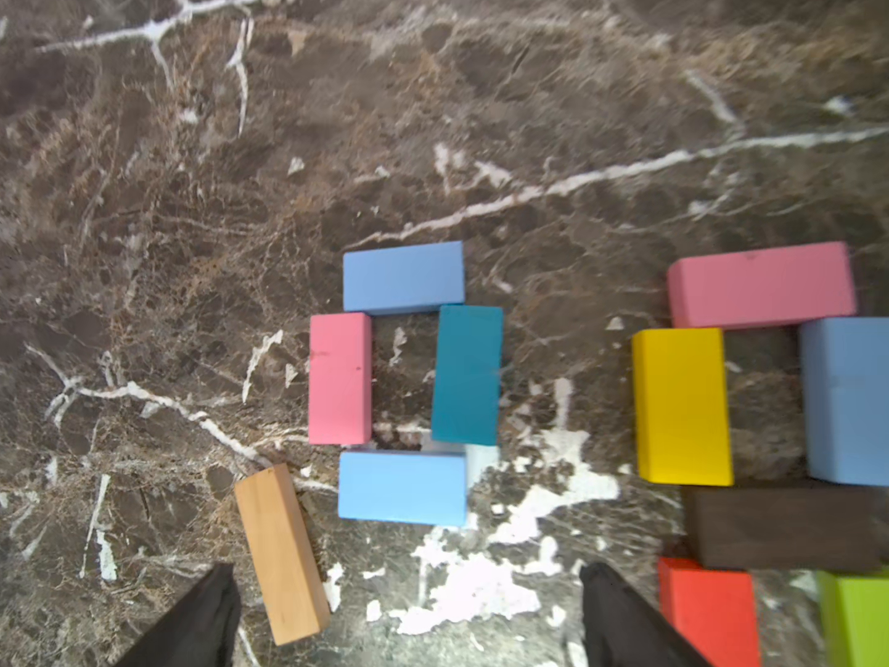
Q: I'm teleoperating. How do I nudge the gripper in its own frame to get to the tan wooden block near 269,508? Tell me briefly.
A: Move 6.9 centimeters left, 6.8 centimeters down and 8.8 centimeters forward.
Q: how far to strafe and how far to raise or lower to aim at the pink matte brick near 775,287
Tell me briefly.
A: It needs 15.1 centimeters right and 3.4 centimeters up.
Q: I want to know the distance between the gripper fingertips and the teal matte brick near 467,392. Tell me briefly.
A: My estimate: 10.6 centimeters.
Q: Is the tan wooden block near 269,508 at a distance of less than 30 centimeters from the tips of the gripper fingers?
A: yes
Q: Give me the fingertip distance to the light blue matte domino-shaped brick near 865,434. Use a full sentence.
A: The fingertips are 18.8 centimeters from the light blue matte domino-shaped brick near 865,434.
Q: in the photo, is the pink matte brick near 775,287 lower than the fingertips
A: No.
